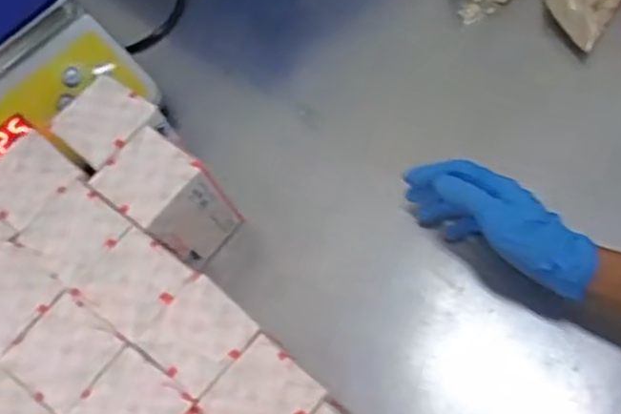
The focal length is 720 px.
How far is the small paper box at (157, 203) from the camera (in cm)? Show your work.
Endpoints: (117, 152), (228, 239)
Physical span ≈ 12.1 cm
Apparent span = √((228 - 117)² + (239 - 152)²) = 141 px
Depth = focal length · physical span / apparent span = 720 · 12.1 / 141 = 61.8 cm
